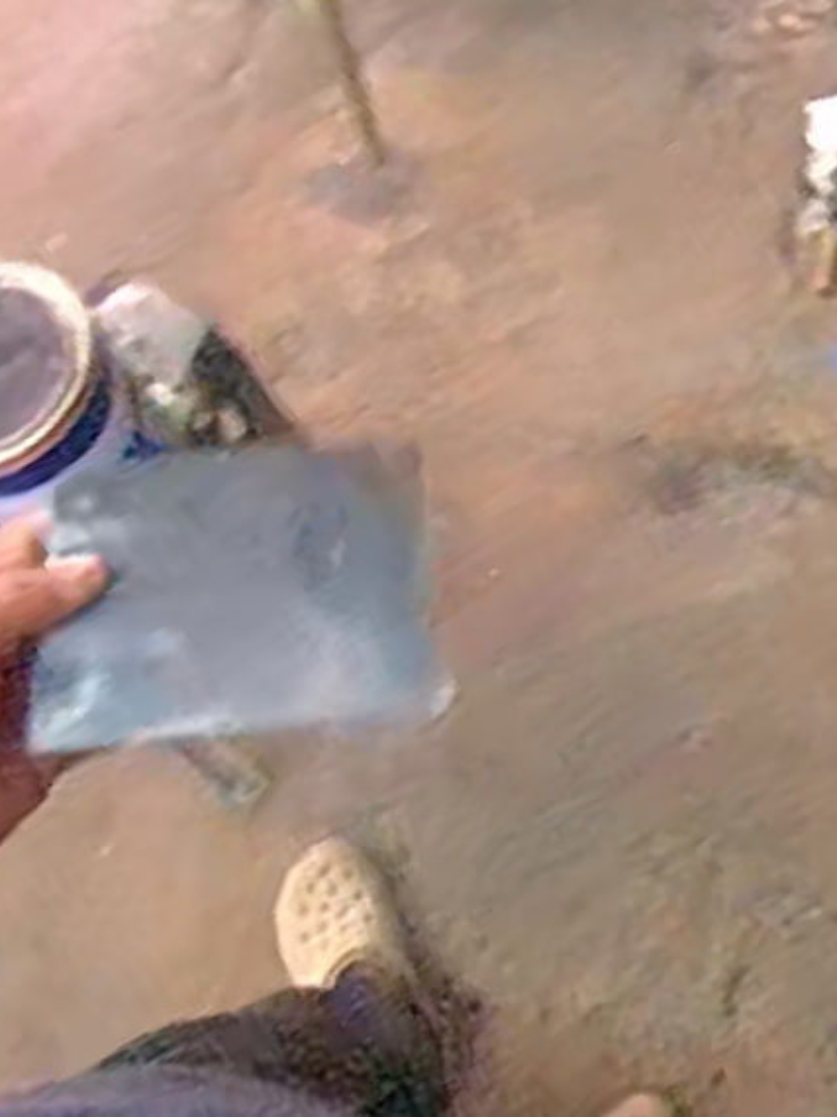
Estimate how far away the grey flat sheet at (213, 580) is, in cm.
51.1
